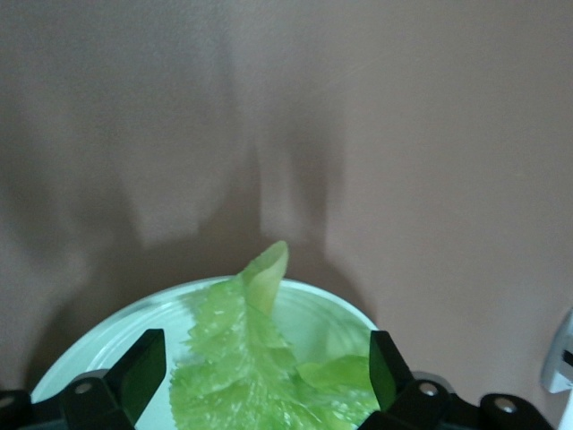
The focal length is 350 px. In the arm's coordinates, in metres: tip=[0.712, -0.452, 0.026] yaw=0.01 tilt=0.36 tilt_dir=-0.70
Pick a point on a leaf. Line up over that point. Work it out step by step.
Leaf: at (251, 358)
Going straight down, the gripper lands at: (267, 350)
Offset right in the image ≈ -0.009 m
Offset up in the image ≈ 0.002 m
Image right, in the arm's axes = (cos(yaw), sin(yaw)) = (cos(0.01), sin(0.01)) = (1.000, 0.010)
Image up, in the arm's axes = (-sin(yaw), cos(yaw)) = (-0.010, 1.000)
Move = offset right × image right + offset up × image up = -0.009 × (1.000, 0.010) + 0.002 × (-0.010, 1.000) = (-0.009, 0.002) m
New position = tip + move = (0.712, -0.452) + (-0.009, 0.002) = (0.703, -0.450) m
Distance to move = √((-0.009)² + 0.002²) = 0.009 m
Lined up before moving (within 0.02 m)? 0.009 < 0.02, so yes
